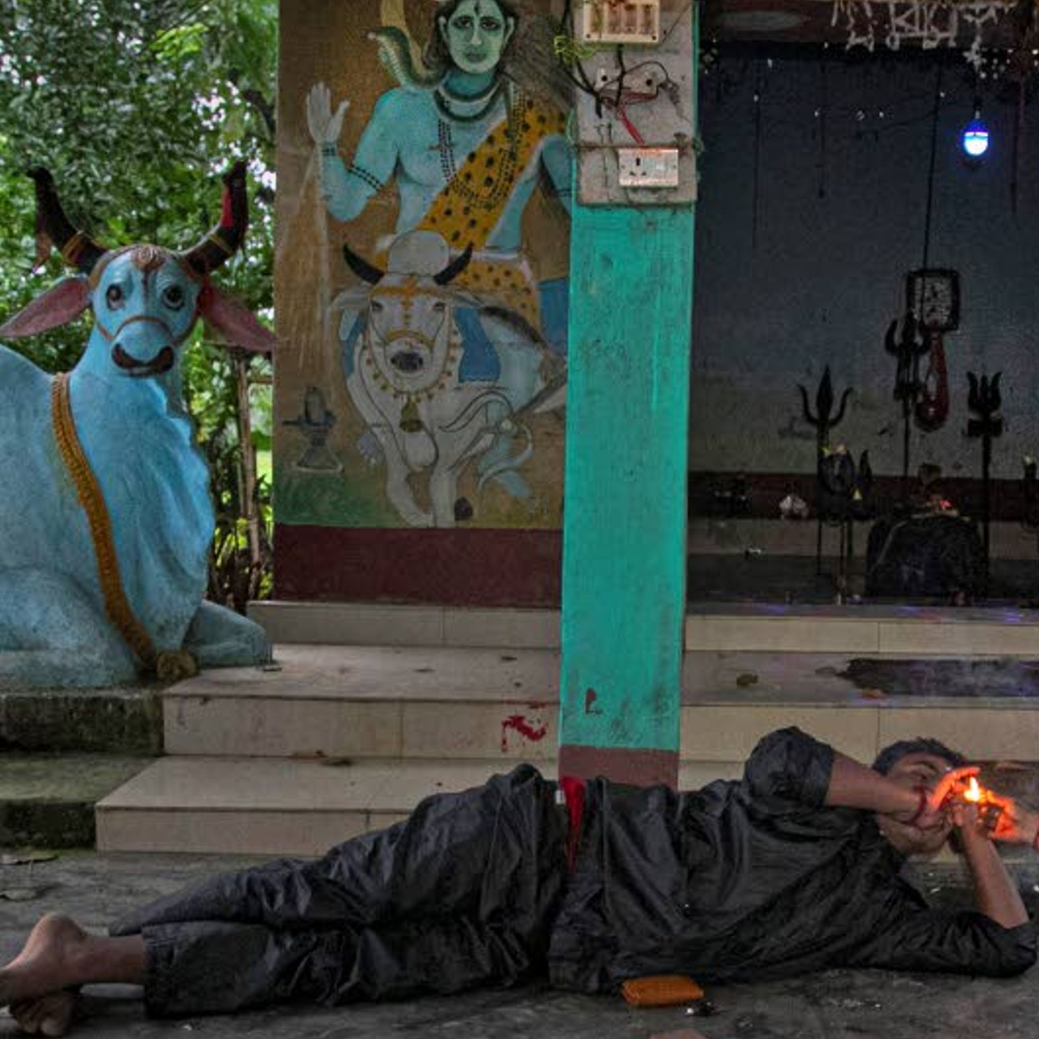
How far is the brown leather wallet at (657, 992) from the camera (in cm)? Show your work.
Endpoints: (621, 994), (703, 989)
True span ≈ 22.3 cm
Span in pixels = √((703 - 621)² + (994 - 989)²) = 82 px
Focal length ≈ 1560 px
Depth = focal length × true span / span in pixels = 1560 × 22.3 / 82 = 424.2 cm
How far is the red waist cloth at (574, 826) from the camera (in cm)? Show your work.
Endpoints: (572, 776), (572, 865)
True span ≈ 24.8 cm
Span in pixels = 865 - 776 = 89 px
Depth = focal length × true span / span in pixels = 1560 × 24.8 / 89 = 434.7 cm
